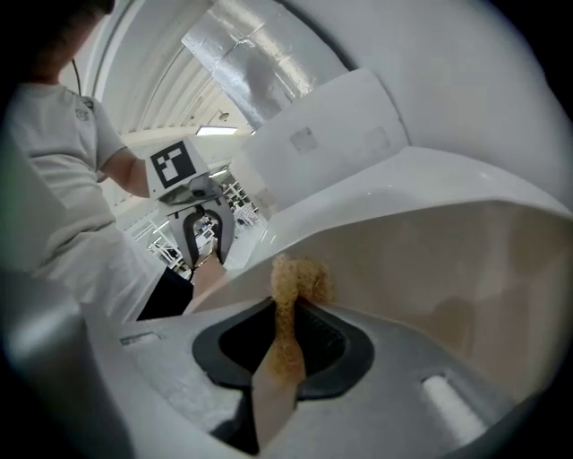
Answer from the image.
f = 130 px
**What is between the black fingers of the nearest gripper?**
a tan, rough-textured sponge-like object

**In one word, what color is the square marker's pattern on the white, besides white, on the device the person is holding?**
black

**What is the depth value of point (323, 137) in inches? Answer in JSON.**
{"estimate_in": 11.8}

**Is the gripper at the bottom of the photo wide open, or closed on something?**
closed on something

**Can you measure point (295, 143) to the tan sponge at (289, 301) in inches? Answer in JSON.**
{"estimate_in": 14.4}

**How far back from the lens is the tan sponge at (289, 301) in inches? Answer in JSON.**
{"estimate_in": 4.0}

